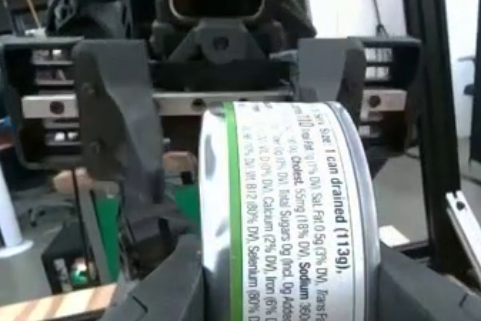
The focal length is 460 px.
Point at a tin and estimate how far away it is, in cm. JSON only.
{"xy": [287, 203], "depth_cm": 8.7}
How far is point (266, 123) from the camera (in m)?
0.10
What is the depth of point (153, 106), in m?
0.16
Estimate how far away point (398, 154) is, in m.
0.22
